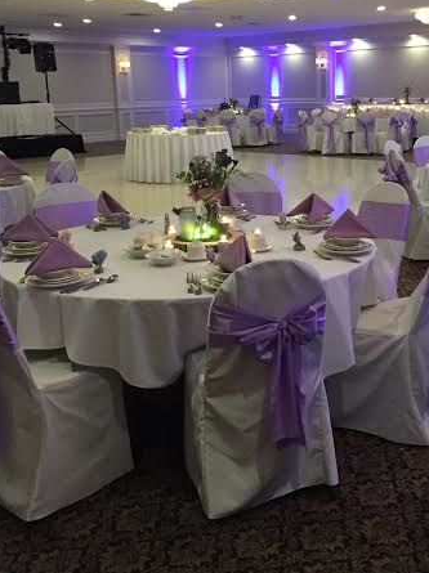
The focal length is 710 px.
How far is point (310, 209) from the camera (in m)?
3.721
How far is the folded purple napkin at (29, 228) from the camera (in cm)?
327.7
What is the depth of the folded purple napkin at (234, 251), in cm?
277.7
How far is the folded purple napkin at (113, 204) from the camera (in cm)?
394.5
